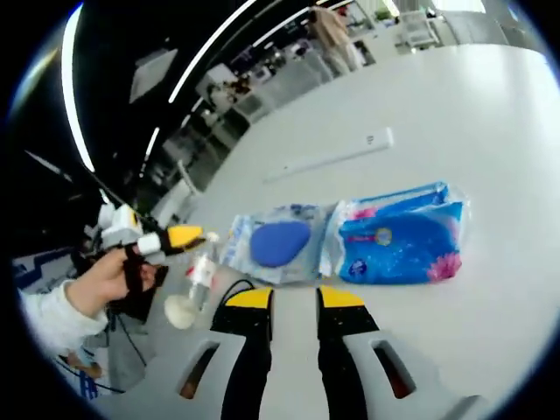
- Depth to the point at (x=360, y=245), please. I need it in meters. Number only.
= 0.183
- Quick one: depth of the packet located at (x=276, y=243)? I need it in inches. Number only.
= 10.5
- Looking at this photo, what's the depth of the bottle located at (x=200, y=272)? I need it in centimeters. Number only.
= 30.2
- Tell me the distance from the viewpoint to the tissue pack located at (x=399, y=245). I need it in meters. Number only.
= 0.157
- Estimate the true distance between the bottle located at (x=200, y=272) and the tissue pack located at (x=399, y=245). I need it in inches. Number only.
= 12.7
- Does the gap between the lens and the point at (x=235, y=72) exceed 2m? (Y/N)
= Y
